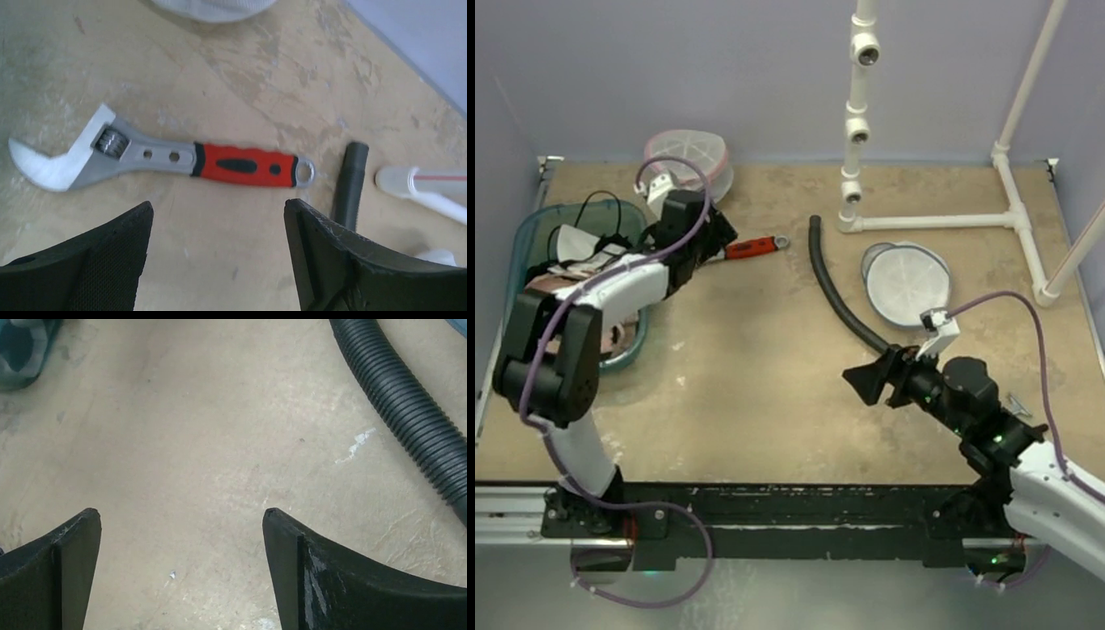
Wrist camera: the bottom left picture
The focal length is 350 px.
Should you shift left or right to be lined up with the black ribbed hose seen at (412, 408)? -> right
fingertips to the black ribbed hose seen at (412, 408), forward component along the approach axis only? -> ~5.9cm
